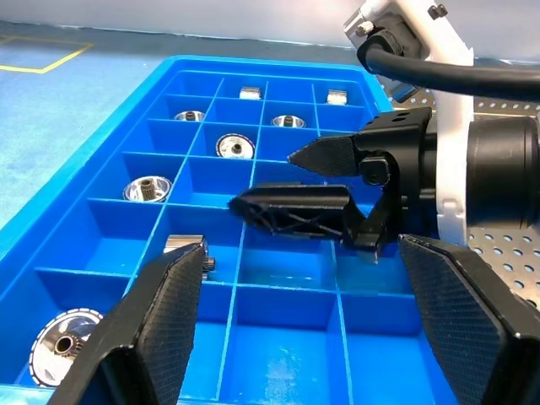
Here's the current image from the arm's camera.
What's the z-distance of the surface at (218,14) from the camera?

approximately 58 cm

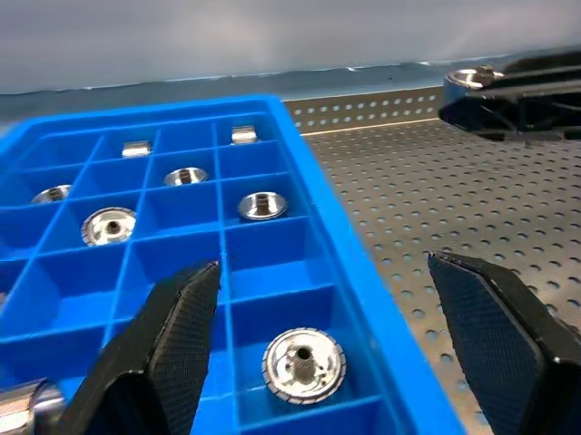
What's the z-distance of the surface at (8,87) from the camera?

approximately 53 cm

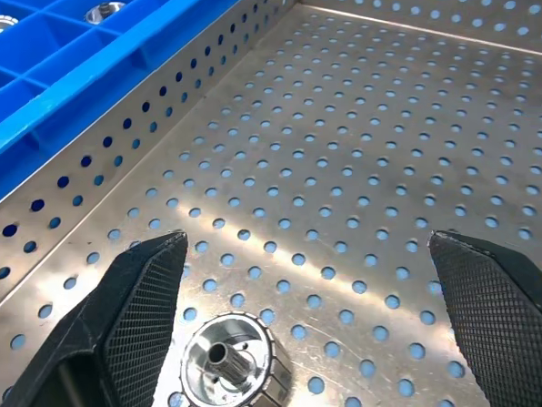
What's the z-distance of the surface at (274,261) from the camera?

approximately 19 cm

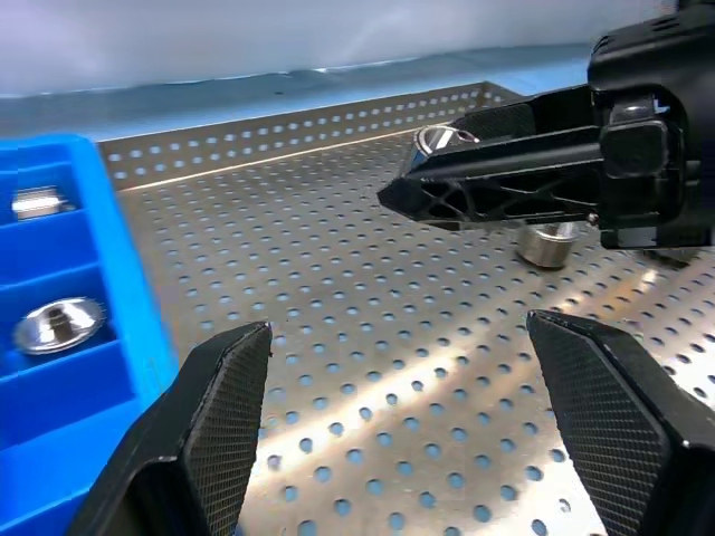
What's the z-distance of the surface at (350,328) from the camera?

approximately 24 cm

